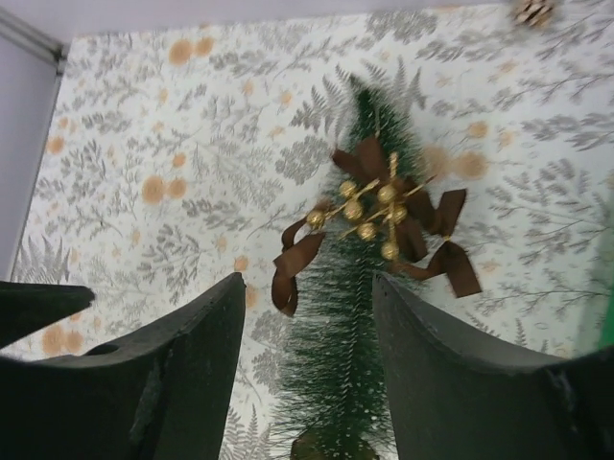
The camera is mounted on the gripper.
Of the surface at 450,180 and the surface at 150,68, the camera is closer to the surface at 450,180.
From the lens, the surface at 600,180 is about 33.4 cm away.
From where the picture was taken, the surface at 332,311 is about 39.4 cm away.
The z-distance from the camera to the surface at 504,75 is 37.6 cm.
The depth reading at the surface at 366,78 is 42.7 cm.
